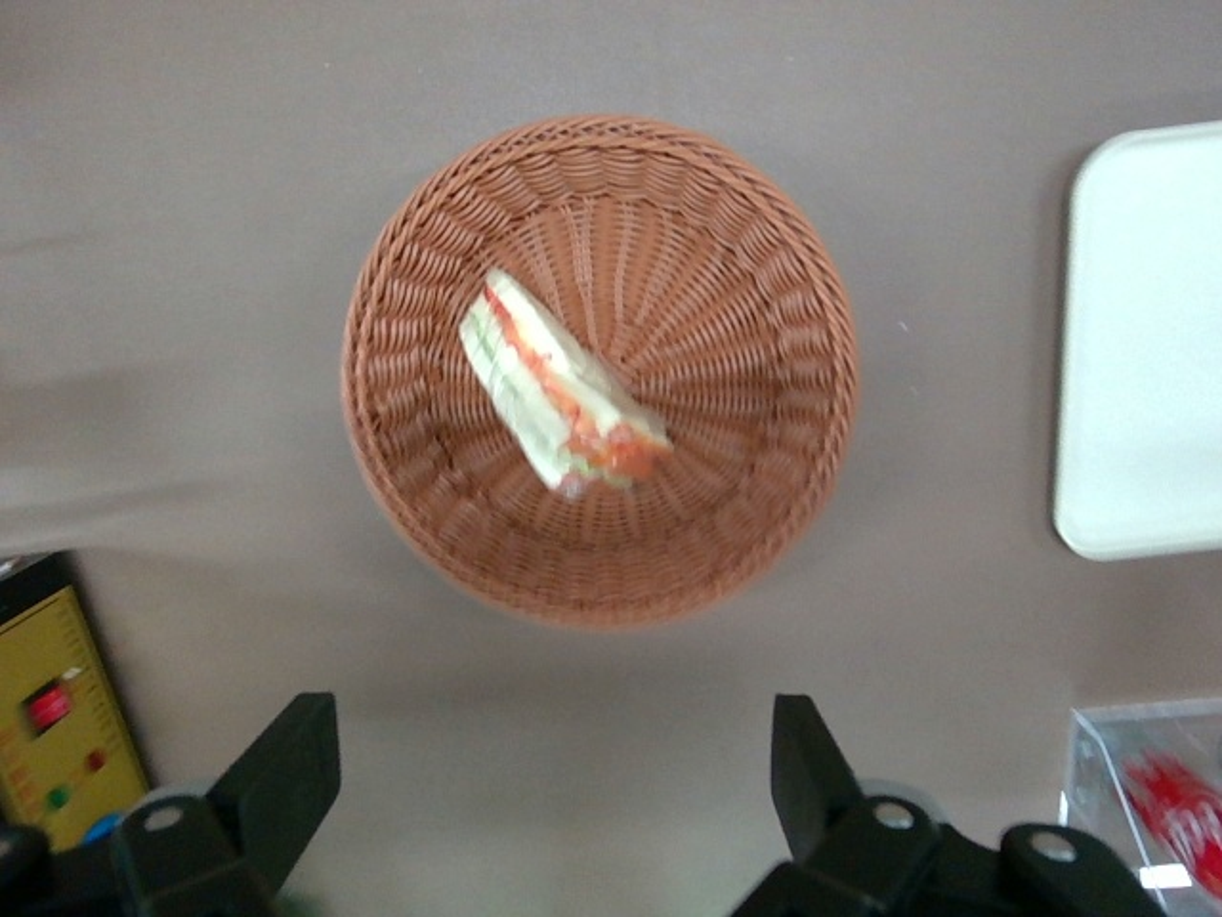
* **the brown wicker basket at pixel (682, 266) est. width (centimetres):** 28.9
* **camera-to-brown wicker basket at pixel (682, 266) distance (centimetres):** 44.7
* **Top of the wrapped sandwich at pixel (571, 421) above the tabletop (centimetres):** 13.2
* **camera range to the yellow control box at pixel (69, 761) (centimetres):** 47.9
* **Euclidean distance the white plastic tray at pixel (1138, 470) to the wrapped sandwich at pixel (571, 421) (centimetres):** 39.3
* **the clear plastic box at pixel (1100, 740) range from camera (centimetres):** 53.3
